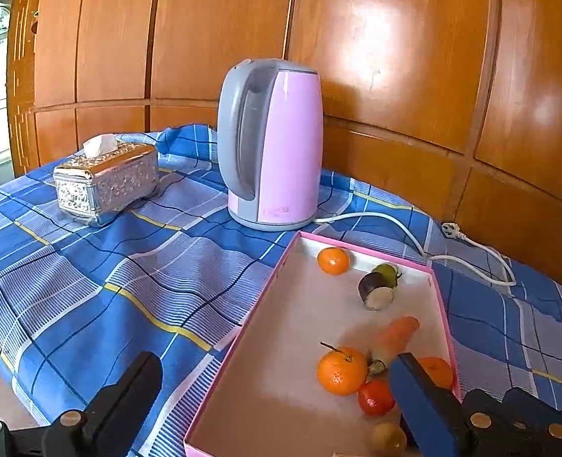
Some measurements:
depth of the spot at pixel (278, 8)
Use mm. 516
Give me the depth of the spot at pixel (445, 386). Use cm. 19.7
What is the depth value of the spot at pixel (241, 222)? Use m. 0.460
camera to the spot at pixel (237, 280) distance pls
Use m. 0.336
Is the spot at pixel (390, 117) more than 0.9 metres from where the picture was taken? no
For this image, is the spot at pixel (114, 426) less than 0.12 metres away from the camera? yes
